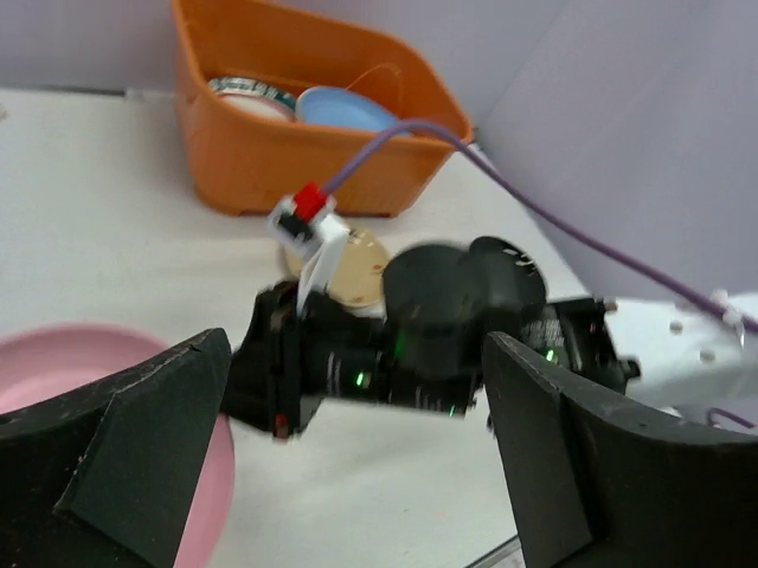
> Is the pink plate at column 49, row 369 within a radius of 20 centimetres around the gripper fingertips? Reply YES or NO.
NO.
